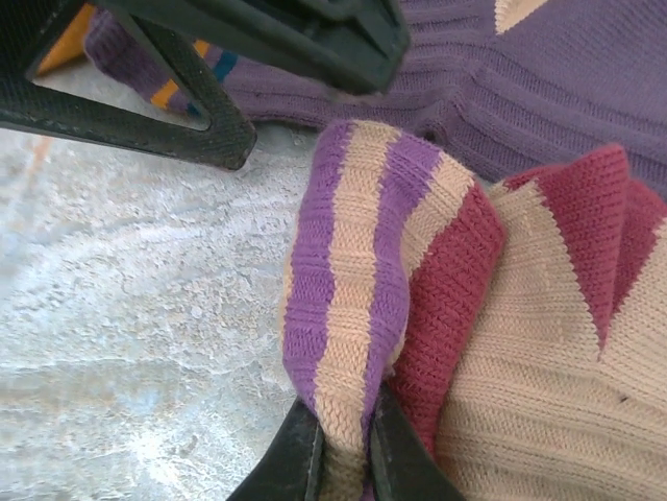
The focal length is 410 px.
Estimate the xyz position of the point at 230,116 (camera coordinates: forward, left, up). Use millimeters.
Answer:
(130, 34, 43)

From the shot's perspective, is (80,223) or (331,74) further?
(80,223)

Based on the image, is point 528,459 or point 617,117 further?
point 617,117

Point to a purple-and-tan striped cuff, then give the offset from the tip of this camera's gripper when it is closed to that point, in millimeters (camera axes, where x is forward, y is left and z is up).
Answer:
(354,261), offset (-10, -2, 33)

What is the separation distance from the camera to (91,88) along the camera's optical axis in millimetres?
193

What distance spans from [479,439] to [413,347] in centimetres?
2.6

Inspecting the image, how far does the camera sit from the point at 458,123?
132 millimetres

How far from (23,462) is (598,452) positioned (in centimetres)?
15.5

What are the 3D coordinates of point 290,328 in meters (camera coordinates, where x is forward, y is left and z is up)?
(0.087, 0.010, -0.016)

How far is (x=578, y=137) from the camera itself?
122 millimetres

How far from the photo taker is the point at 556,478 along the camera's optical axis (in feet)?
0.290

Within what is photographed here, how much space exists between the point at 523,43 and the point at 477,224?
0.080m

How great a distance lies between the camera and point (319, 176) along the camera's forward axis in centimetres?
9.3

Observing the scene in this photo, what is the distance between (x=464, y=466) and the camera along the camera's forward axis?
0.094 metres

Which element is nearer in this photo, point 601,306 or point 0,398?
point 601,306

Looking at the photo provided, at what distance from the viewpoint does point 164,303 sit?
135 millimetres

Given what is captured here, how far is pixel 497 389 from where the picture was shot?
0.095m

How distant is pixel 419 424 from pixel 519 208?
0.190 feet
